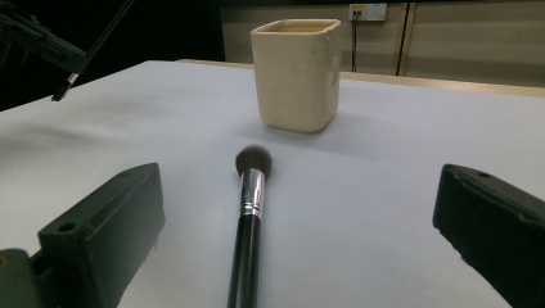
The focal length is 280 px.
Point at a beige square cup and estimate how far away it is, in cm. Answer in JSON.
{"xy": [297, 73], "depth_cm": 27.6}
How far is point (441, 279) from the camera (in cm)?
16.3
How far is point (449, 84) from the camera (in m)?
0.46
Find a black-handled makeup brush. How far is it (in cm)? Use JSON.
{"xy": [247, 212], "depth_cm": 20.2}
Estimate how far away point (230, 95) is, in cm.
44.0
